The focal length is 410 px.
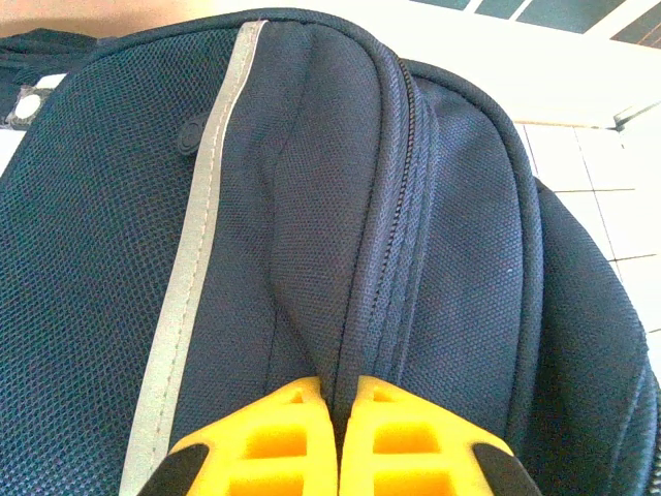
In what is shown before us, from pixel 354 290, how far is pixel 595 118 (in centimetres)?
70.7

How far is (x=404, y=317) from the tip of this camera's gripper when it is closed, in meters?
0.025

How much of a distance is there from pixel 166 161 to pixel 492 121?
3.91 inches

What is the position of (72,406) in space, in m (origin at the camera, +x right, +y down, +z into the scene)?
(-0.070, 0.043, 0.110)

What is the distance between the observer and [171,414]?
105 millimetres

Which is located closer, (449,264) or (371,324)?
(371,324)

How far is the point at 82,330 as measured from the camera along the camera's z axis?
0.117 m

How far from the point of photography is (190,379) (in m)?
0.106

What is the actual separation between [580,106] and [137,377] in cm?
67.6

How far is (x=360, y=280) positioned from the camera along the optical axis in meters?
0.085

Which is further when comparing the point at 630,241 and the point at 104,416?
the point at 630,241

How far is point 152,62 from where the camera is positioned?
0.135 meters

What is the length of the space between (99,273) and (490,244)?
0.364 ft

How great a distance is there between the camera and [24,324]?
0.390 ft

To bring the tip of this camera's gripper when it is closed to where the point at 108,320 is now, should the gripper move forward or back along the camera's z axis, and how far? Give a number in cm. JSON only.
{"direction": "forward", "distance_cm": 2.2}

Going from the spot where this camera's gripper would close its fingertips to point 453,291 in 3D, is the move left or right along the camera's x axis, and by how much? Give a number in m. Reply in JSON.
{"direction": "right", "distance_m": 0.030}

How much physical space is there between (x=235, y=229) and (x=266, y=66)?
5.1cm

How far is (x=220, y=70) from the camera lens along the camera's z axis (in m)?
0.129

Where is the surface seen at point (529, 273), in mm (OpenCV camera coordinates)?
(52, 6, 106)

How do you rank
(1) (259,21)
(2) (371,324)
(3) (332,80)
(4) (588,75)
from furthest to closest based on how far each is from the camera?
(4) (588,75) → (1) (259,21) → (3) (332,80) → (2) (371,324)

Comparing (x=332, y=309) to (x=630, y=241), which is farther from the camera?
(x=630, y=241)

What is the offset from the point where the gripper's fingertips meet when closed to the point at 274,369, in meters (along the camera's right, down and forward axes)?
(-0.015, -0.004, 0.009)

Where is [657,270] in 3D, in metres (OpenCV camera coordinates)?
(0.468, 0.028, 0.576)

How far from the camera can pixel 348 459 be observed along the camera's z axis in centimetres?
6.0

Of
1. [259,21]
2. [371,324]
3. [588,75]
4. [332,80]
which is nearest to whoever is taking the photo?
[371,324]

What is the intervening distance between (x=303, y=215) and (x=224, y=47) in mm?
71

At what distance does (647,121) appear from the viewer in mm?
639
